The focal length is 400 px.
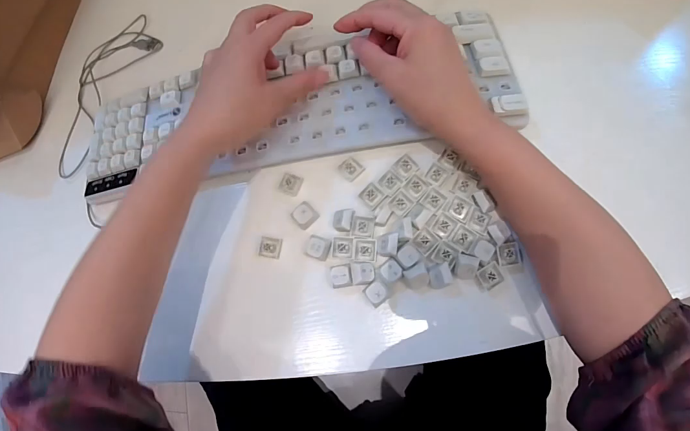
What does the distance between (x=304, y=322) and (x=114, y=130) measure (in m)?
0.278

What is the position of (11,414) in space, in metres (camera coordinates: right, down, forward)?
(-0.189, 0.115, 0.147)

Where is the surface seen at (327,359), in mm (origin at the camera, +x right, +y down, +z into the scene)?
(-11, 109, 289)

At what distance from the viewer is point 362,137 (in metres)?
0.314

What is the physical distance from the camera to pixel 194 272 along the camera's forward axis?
1.071 feet

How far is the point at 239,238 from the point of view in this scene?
0.325 meters

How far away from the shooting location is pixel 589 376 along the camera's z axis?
228 mm

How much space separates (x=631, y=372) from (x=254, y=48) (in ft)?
1.125

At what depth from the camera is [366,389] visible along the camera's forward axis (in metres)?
0.574

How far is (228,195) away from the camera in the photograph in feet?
1.117

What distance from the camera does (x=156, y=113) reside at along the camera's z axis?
35.9 centimetres

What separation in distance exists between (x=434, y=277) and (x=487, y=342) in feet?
0.213

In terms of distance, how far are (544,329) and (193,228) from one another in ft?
1.010

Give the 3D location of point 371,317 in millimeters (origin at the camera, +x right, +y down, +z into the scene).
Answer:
(21, 76, 290)

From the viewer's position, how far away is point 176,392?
104.0cm

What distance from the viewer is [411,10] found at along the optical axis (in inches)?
10.70
